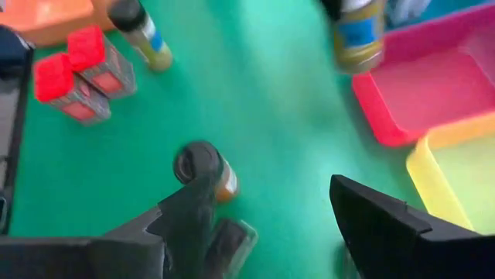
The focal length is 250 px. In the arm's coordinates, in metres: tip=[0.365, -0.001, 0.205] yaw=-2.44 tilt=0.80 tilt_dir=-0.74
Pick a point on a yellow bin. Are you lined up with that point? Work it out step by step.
Yellow bin: pixel (451, 160)
Spot straight below the gripper: (283, 231)
Offset right in the image ~ 0.203 m
Offset up in the image ~ 0.077 m
Image right, in the arm's axes = (cos(yaw), sin(yaw)) = (cos(-2.44), sin(-2.44)) = (-0.764, -0.645)
Image up, in the arm's axes = (-sin(yaw), cos(yaw)) = (0.645, -0.764)
Move = offset right * image right + offset up * image up = 0.203 * (-0.764, -0.645) + 0.077 * (0.645, -0.764) = (-0.105, -0.190) m
Goal = tip + move = (0.365, -0.001) + (-0.105, -0.190) = (0.260, -0.191) m
Length of the move = sqrt((-0.105)**2 + (-0.190)**2) = 0.217 m
Lined up (within 0.02 m)? 0.217 >= 0.02, so no
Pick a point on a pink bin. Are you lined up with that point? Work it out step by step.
Pink bin: pixel (428, 88)
Spot straight below the gripper: (283, 231)
Offset right in the image ~ 0.203 m
Offset up in the image ~ 0.177 m
Image right, in the arm's axes = (cos(yaw), sin(yaw)) = (cos(-2.44), sin(-2.44)) = (-0.764, -0.645)
Image up, in the arm's axes = (-sin(yaw), cos(yaw)) = (0.645, -0.764)
Move = offset right * image right + offset up * image up = 0.203 * (-0.764, -0.645) + 0.177 * (0.645, -0.764) = (-0.041, -0.266) m
Goal = tip + move = (0.365, -0.001) + (-0.041, -0.266) = (0.324, -0.267) m
Length of the move = sqrt((-0.041)**2 + (-0.266)**2) = 0.269 m
Lined up (within 0.02 m)? 0.269 >= 0.02, so no
